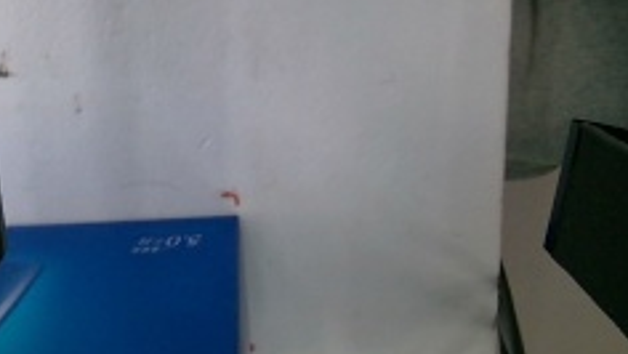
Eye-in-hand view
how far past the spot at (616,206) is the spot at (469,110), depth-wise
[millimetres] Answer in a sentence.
The depth gap between the spot at (616,206) and the farther spot at (469,110) is 219 millimetres.
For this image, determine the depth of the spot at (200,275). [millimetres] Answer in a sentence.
The camera's distance to the spot at (200,275) comes out to 258 millimetres.
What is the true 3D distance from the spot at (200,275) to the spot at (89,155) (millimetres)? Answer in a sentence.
The segment joining the spot at (200,275) and the spot at (89,155) has a length of 94 millimetres.
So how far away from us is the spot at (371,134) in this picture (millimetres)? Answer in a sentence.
In camera coordinates, the spot at (371,134) has a depth of 310 millimetres.
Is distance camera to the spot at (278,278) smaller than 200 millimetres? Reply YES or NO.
NO
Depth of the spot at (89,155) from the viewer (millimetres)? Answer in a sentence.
In this image, the depth of the spot at (89,155) is roughly 293 millimetres.
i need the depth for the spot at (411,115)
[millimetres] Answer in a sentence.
The depth of the spot at (411,115) is 309 millimetres.
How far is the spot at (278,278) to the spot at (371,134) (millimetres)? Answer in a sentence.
As the crow flies, the spot at (278,278) to the spot at (371,134) is 96 millimetres.
